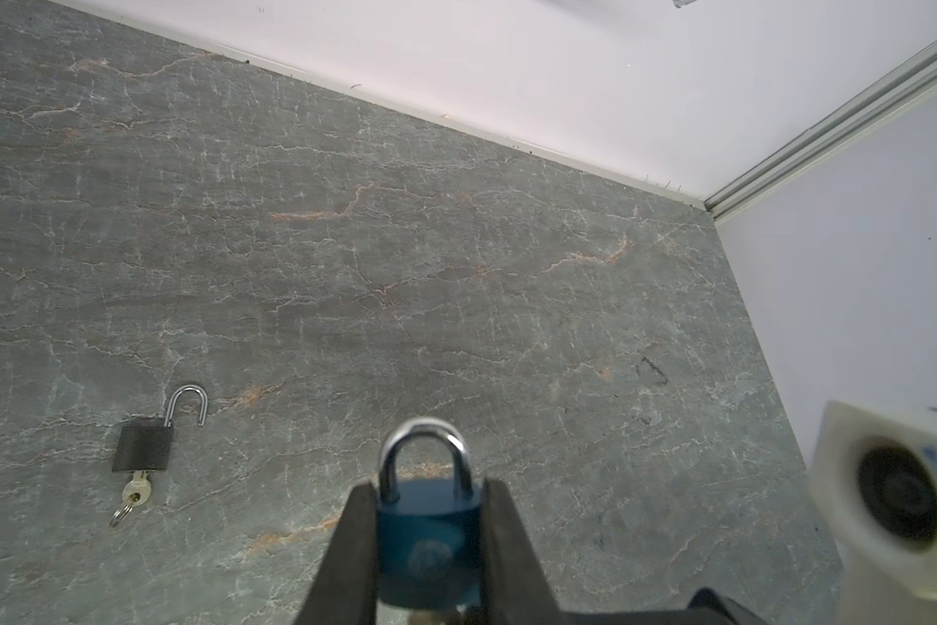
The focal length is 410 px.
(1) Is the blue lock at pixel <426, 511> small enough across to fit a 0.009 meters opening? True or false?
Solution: False
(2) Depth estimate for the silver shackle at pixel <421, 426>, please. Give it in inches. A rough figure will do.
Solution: 4 inches
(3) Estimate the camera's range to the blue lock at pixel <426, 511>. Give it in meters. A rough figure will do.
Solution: 0.08 meters
